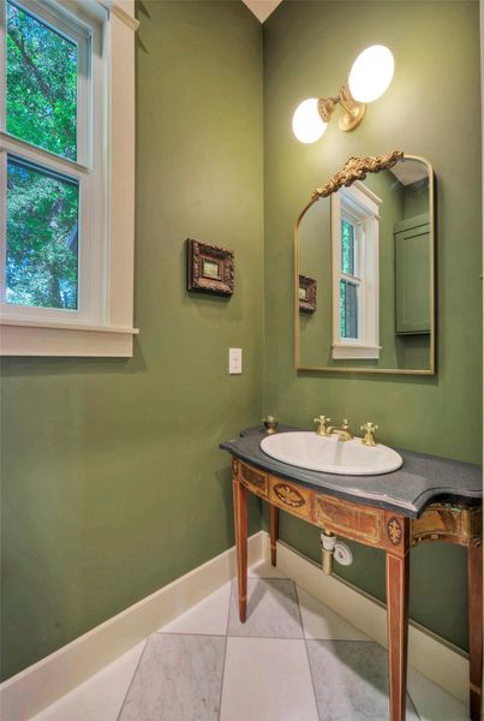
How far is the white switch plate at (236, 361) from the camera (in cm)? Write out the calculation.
Edge pixels: (235, 347), (235, 375)
Physical span ≈ 13.8 cm
Apparent span = 375 − 347 = 28 px
Focal length ≈ 300 px
Distance = focal length × physical span / apparent span = 300 × 13.8 / 28 = 147.9 cm
